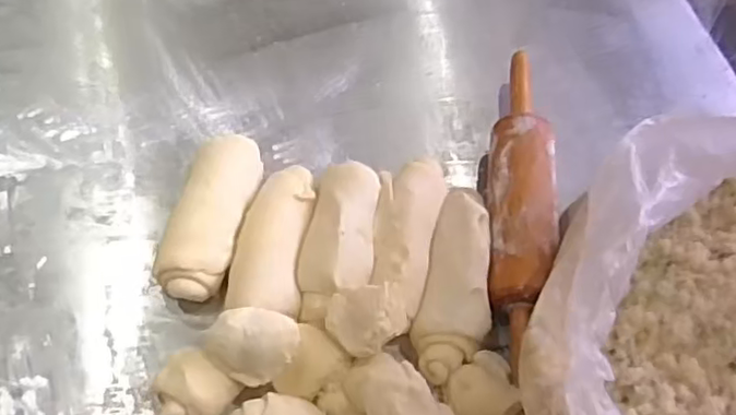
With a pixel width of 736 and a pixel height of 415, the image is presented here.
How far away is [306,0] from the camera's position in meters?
0.70

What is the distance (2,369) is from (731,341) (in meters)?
0.49

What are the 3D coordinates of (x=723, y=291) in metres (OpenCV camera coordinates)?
(0.237, 0.056, 0.459)

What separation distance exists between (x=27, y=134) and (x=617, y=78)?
0.55 m

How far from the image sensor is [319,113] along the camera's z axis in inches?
24.58

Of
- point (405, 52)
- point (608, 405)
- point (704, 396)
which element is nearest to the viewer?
point (608, 405)

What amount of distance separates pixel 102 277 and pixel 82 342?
51 millimetres

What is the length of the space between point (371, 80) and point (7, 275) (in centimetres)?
35.4

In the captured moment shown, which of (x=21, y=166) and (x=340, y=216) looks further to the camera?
(x=21, y=166)

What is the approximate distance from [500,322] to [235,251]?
206 mm

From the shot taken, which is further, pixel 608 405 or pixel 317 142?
pixel 317 142

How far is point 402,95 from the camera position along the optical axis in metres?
0.66

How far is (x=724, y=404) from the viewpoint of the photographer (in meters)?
0.42

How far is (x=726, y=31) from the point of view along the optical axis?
0.83 meters

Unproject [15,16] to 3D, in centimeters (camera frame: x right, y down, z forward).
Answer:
(-33.6, -18.2, 65.6)

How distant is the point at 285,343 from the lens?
0.45 m

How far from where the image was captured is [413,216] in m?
0.53

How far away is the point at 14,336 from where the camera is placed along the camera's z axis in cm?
49.4

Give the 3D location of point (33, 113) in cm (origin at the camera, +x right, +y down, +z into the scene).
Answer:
(-29.0, -8.2, 59.6)

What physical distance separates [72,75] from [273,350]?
0.34 metres

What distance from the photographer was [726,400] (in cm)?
41.7

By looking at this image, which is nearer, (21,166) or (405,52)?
(21,166)

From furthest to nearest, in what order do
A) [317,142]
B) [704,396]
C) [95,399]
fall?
[317,142], [95,399], [704,396]
